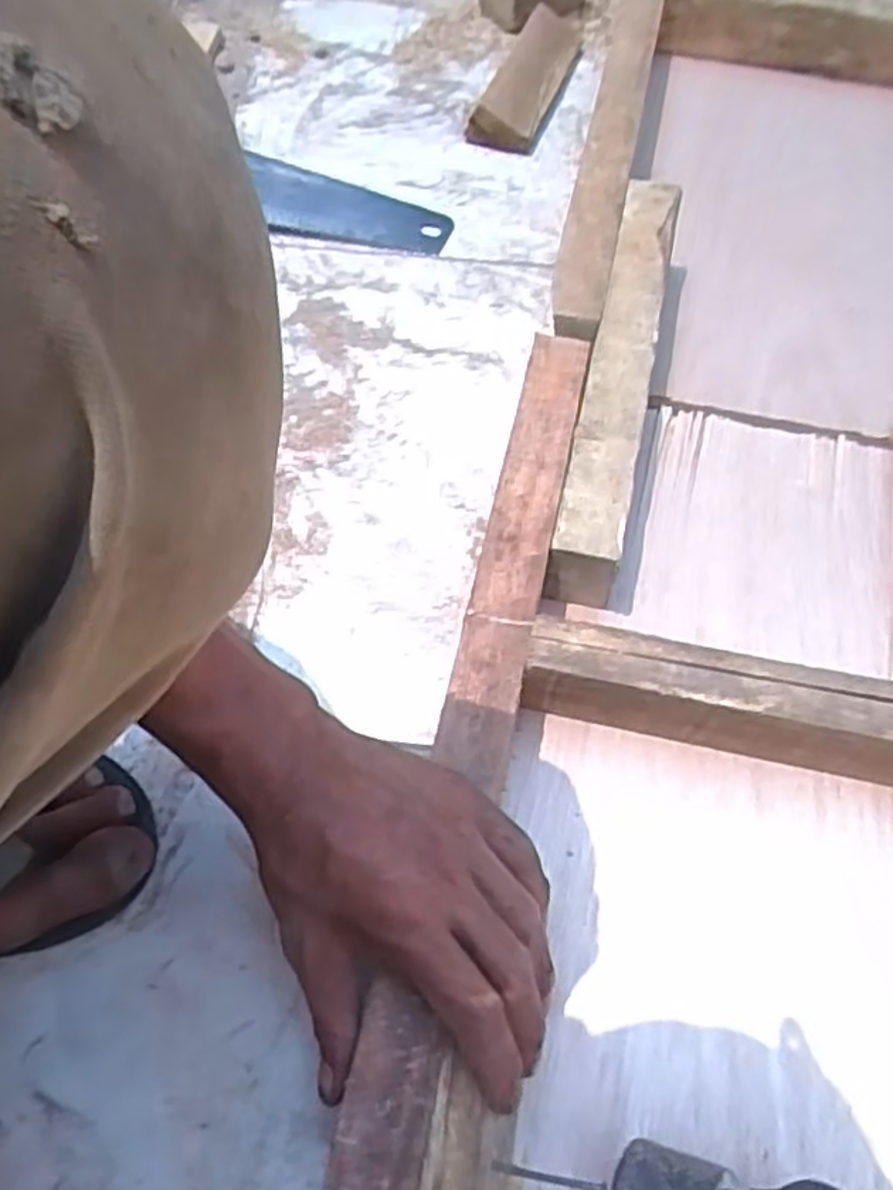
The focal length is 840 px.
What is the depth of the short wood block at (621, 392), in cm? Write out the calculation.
Edge pixels: (658, 182), (575, 605)
Real span ≈ 27.0 cm
Span in the image = √((658 - 575)² + (605 - 182)²) = 431 px
Distance = focal length × real span / span in the image = 840 × 27.0 / 431 = 52.6 cm
